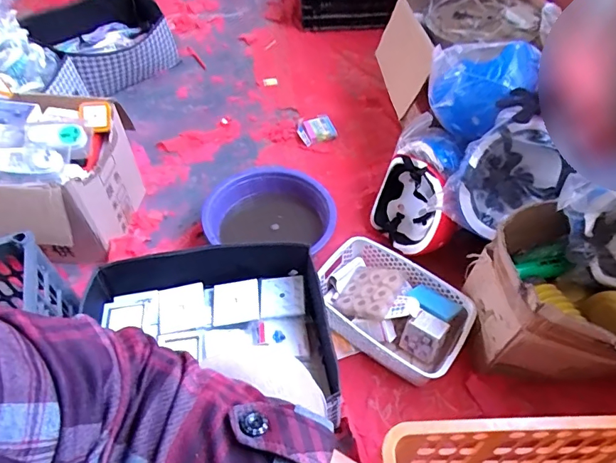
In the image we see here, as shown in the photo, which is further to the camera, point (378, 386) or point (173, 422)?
point (378, 386)

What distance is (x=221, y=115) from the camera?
1.462 meters

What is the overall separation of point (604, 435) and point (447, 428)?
0.202 m

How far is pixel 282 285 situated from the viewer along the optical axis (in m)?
0.874

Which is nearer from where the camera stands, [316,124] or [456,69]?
[456,69]

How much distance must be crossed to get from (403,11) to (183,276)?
2.914ft

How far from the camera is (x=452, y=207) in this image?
0.858 meters

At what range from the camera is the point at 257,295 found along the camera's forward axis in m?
0.874

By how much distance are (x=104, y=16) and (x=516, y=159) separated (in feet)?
4.925

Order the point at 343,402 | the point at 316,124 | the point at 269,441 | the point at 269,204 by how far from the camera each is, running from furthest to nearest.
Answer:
the point at 316,124
the point at 269,204
the point at 343,402
the point at 269,441

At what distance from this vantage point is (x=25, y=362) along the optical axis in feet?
0.779

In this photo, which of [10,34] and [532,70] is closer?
[532,70]

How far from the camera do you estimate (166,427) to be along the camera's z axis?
0.931ft

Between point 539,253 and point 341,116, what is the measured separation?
2.588 ft

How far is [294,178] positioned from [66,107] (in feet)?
1.796

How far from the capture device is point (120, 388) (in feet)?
0.922

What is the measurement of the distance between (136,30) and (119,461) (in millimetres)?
1733

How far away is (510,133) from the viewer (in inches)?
31.57

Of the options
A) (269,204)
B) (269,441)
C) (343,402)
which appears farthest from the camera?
(269,204)

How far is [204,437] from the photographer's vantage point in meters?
0.284

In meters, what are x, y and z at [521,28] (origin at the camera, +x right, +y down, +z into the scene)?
(0.533, -0.504, 1.108)

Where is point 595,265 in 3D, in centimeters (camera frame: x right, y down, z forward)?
(48.6, 5.7, 75.3)

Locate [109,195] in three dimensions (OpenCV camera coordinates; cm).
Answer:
(-45.0, -8.1, 100.6)
